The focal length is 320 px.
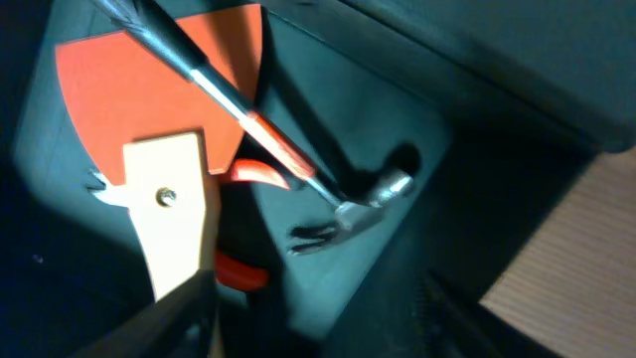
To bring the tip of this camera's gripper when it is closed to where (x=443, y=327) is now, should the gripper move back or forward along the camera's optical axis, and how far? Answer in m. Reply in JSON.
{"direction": "back", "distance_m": 0.017}

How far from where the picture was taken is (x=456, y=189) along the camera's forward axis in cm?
13.2

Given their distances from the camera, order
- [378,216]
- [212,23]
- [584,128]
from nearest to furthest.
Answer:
[584,128], [212,23], [378,216]

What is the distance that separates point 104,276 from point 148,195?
0.086m

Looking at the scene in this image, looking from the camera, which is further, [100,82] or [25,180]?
[25,180]

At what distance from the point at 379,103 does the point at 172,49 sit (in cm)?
9.0

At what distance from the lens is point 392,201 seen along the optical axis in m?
0.159

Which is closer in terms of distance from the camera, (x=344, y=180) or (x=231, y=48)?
(x=231, y=48)

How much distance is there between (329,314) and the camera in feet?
0.594

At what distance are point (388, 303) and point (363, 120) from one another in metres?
0.083

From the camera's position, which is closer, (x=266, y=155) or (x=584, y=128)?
(x=584, y=128)

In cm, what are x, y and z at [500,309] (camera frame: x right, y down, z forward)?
(10.3, 7.4, 17.8)

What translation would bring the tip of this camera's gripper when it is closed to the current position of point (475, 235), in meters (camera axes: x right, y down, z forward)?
(0.053, -0.016, 0.012)

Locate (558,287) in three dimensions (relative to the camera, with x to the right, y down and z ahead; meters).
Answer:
(0.132, 0.060, 0.173)

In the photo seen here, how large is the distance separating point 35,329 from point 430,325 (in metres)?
0.181

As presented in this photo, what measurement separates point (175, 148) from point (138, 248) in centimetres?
7.6

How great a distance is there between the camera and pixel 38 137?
16.2cm

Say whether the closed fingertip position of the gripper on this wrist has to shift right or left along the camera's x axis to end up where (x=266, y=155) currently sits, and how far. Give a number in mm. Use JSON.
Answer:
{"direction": "left", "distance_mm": 23}

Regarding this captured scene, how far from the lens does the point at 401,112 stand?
0.152m

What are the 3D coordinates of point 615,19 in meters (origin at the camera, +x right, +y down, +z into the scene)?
(0.067, -0.035, 0.071)

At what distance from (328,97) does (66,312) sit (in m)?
0.175

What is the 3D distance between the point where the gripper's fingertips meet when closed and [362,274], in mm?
85

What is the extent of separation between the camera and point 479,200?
11.5 cm

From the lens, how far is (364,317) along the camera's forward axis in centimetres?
15.2

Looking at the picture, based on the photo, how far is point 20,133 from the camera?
6.36 inches

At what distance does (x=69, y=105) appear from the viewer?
0.464 feet

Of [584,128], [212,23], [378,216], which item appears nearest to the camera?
[584,128]
